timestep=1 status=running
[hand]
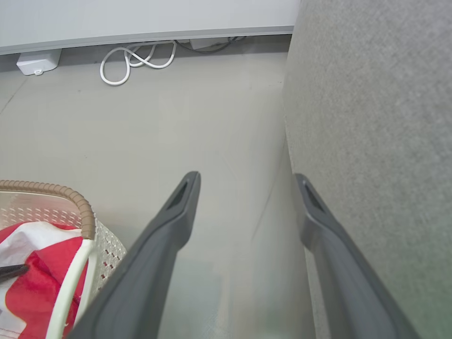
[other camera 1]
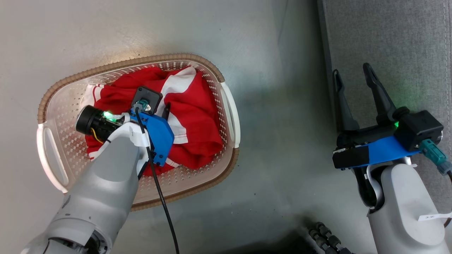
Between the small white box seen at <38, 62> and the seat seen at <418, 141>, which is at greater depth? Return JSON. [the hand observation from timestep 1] {"answer": "small white box"}
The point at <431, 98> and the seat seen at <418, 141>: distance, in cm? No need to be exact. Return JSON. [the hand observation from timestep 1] {"answer_cm": 2}
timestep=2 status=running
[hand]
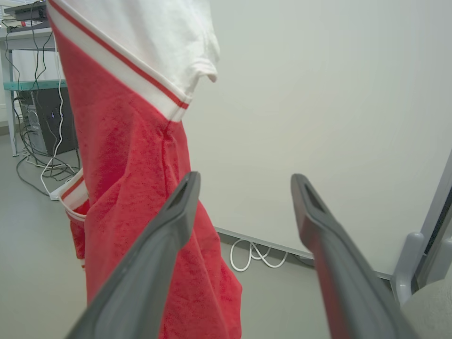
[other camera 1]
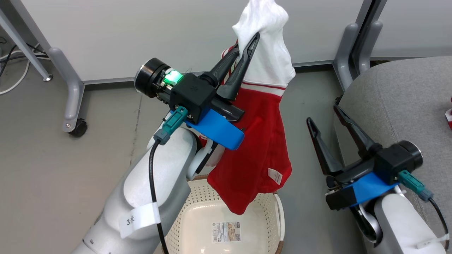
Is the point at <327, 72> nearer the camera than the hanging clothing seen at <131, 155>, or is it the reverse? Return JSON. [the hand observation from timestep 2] {"answer": "hanging clothing seen at <131, 155>"}
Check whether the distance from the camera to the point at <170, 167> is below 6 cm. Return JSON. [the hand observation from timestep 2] {"answer": false}
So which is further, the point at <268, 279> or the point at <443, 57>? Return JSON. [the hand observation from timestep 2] {"answer": "point at <268, 279>"}
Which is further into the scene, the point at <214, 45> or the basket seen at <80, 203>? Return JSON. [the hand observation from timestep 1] {"answer": "point at <214, 45>"}
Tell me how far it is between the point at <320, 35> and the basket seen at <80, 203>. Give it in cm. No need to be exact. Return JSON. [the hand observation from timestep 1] {"answer_cm": 28}
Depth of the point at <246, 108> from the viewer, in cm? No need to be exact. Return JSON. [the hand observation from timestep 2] {"answer_cm": 66}
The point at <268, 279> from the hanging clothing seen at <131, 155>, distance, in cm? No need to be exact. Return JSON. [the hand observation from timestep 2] {"answer_cm": 73}
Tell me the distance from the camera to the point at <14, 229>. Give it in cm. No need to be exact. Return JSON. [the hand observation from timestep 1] {"answer_cm": 24}
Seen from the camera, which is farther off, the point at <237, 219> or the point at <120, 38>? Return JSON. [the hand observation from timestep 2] {"answer": "point at <237, 219>"}
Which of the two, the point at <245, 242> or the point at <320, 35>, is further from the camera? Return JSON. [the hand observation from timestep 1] {"answer": "point at <245, 242>"}
